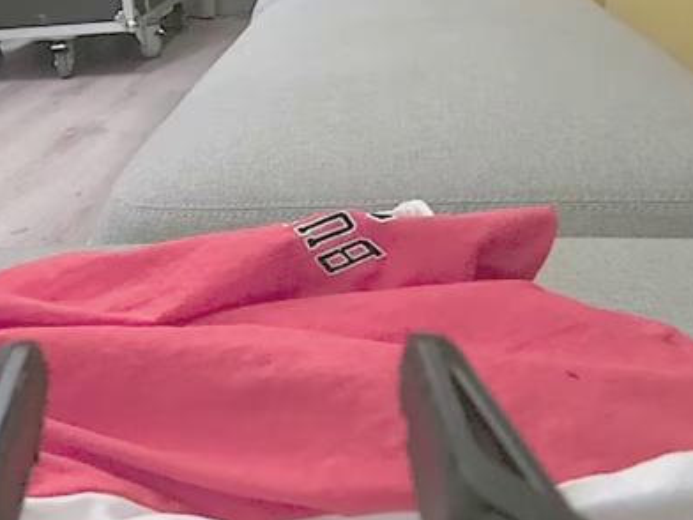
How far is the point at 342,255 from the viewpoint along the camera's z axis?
0.332m

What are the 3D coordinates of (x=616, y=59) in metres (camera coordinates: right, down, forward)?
(0.270, -0.204, 0.948)

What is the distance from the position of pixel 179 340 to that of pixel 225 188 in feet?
1.407

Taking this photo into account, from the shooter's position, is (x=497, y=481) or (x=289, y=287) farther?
(x=289, y=287)

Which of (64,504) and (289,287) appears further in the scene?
(289,287)

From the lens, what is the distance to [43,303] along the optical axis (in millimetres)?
309

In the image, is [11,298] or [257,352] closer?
[257,352]

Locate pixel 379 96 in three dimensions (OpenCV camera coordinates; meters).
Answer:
(0.027, -0.146, 0.802)

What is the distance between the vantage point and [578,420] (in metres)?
0.263

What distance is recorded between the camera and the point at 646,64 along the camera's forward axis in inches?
36.58

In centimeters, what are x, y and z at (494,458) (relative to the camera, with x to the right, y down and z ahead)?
(1.4, 1.9, 8.7)

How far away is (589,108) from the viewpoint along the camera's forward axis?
0.771 metres

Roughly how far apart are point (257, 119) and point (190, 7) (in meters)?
3.085

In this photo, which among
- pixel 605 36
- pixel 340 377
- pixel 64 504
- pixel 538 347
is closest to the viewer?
pixel 64 504

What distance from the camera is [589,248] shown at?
1.543ft

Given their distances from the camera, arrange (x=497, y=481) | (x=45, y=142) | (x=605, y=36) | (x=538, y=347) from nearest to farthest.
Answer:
(x=497, y=481), (x=538, y=347), (x=605, y=36), (x=45, y=142)

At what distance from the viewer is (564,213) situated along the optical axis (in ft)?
2.169

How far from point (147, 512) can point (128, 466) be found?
19 millimetres

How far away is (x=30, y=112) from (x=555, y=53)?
70.11 inches

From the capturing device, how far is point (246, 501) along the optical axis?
25.1cm

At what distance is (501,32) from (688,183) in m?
0.455

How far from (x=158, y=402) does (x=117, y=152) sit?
179.4 cm

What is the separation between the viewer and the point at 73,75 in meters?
2.749
